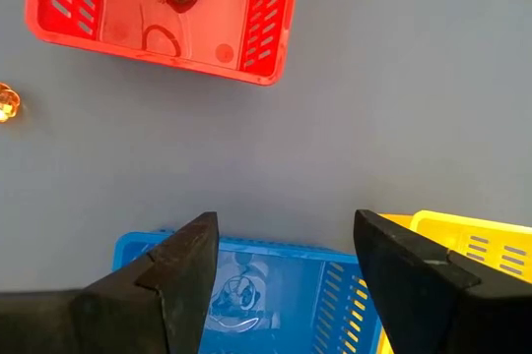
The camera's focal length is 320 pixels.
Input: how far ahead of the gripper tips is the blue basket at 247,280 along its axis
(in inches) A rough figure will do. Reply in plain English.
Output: Ignoring sideways offset, the blue basket at 247,280 is ahead of the fingertips along the approach axis by 3 in.
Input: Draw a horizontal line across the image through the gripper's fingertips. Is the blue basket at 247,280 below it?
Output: Yes.
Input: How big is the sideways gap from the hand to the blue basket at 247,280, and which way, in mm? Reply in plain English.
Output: Seen from the wrist camera, the blue basket at 247,280 is offset from the fingertips by 15 mm left.
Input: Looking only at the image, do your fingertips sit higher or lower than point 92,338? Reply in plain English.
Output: The fingertips are higher in the image.
